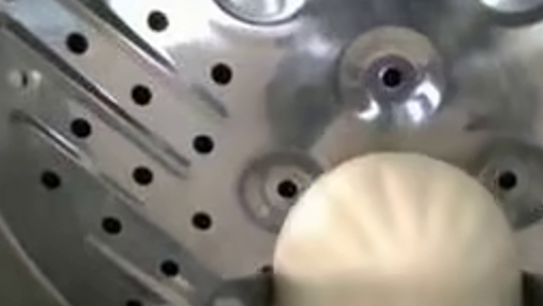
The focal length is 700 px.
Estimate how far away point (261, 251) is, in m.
0.241
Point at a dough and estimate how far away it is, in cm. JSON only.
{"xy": [394, 251], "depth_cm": 22.4}
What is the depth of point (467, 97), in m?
0.217
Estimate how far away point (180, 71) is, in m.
0.218
